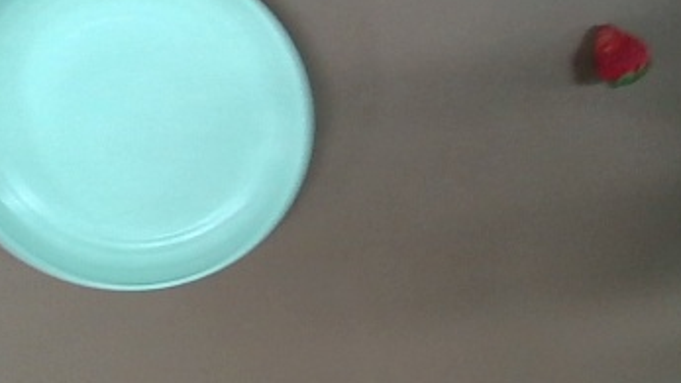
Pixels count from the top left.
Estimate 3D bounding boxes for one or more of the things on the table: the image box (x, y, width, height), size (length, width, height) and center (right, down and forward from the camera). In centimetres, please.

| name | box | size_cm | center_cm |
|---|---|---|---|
| red strawberry | [593, 24, 59, 62] | [3.3, 2.7, 2.2] | [16.7, -8.2, 45.8] |

